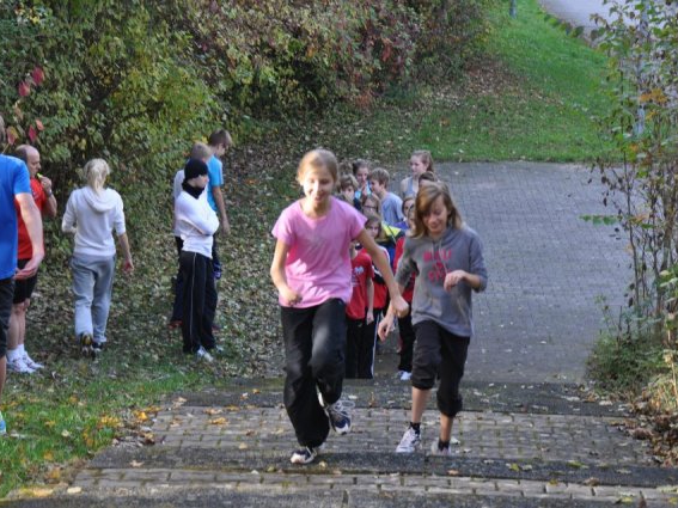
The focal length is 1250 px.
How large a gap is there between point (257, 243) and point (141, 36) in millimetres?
4266

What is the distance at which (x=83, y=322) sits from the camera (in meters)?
10.9

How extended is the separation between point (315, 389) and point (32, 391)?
3.16 metres

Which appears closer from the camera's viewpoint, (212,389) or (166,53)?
(212,389)

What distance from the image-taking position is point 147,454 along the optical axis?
6.90m

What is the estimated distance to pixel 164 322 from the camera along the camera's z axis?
42.5 ft

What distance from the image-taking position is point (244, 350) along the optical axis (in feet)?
41.8

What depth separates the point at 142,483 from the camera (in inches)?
240

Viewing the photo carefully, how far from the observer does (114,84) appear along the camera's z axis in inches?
576

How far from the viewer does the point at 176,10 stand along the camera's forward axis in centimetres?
1471

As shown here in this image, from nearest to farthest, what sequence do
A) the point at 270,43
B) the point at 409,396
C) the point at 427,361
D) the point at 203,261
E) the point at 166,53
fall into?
the point at 427,361 < the point at 409,396 < the point at 203,261 < the point at 166,53 < the point at 270,43

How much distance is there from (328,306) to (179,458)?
1151 millimetres

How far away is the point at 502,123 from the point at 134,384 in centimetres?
1676

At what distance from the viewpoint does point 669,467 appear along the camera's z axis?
23.5ft

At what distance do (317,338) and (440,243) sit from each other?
1.07 m

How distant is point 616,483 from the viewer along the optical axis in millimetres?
6466

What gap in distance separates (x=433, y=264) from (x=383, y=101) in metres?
19.4

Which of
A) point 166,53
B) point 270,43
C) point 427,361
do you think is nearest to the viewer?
point 427,361

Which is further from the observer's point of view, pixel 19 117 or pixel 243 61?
pixel 243 61

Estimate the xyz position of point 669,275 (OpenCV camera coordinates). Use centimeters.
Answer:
(236, 15, 889)

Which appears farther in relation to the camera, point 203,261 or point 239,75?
point 239,75

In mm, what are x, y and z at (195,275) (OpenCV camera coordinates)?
(-1334, 200, 11628)

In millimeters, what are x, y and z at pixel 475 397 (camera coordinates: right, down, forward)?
(1082, 1139, 9901)
